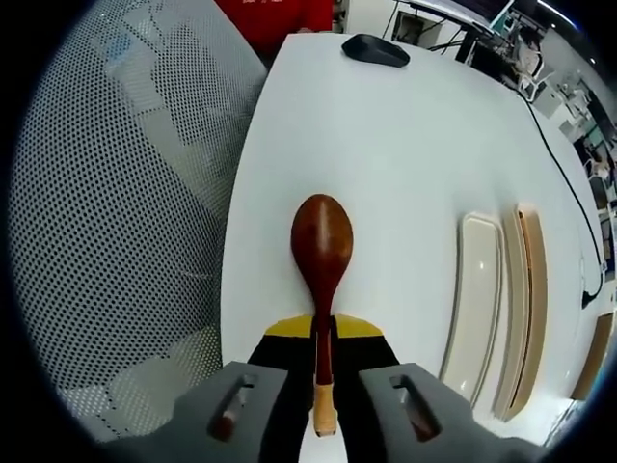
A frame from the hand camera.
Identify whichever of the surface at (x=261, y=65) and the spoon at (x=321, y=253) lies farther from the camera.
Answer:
the surface at (x=261, y=65)
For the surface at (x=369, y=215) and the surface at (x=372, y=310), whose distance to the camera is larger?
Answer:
the surface at (x=369, y=215)
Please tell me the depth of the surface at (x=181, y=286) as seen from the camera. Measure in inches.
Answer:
roughly 4.8 inches
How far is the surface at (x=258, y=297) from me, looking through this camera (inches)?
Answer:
roughly 5.0 inches
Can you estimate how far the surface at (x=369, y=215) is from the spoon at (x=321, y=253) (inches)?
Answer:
roughly 1.9 inches
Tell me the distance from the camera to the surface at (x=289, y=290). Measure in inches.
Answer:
roughly 5.1 inches
